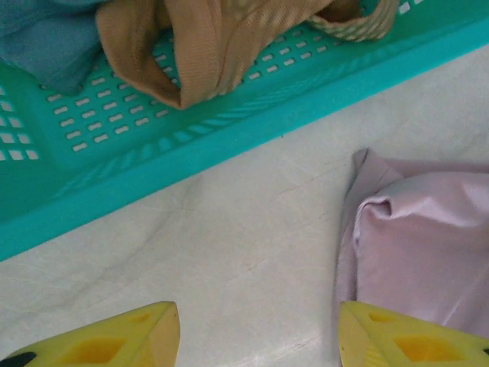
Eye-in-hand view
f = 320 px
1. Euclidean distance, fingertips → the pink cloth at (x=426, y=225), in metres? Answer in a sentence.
The pink cloth at (x=426, y=225) sits 0.244 metres from the gripper's fingertips.
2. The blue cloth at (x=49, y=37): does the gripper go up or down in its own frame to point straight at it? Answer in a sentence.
In gripper coordinates, the vertical direction toward the blue cloth at (x=49, y=37) is up.
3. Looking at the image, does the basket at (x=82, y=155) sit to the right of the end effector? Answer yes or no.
no
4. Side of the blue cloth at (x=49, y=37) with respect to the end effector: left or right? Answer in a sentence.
Relative to my fingers, the blue cloth at (x=49, y=37) is on my left.
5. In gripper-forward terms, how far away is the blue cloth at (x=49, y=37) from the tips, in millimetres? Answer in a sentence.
Measured along the approach axis, the fingertips are short of the blue cloth at (x=49, y=37) by 134 millimetres.
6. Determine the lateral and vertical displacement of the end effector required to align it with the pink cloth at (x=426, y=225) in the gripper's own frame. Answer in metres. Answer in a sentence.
In the gripper's frame, pointing the fingers straight at the pink cloth at (x=426, y=225) calls for a shift of 0.152 metres right and 0.075 metres down.
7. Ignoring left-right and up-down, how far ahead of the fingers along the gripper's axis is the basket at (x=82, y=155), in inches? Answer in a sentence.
The forward offset of the basket at (x=82, y=155) from the gripper's fingertips along the approach axis is 5.5 inches.
